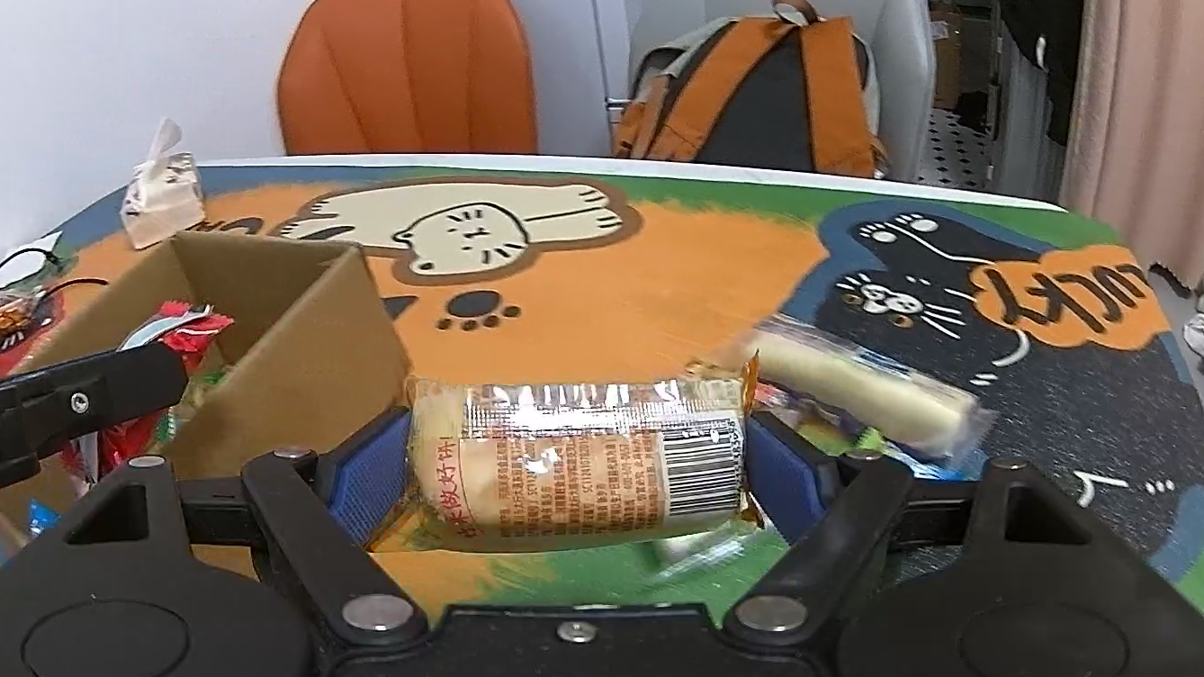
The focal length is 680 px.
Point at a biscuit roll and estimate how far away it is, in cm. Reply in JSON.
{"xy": [586, 458], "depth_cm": 12.5}
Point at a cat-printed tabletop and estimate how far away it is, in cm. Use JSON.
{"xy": [645, 275], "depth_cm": 44.4}
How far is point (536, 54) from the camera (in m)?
1.231
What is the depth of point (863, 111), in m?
0.728
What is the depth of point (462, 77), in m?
1.167
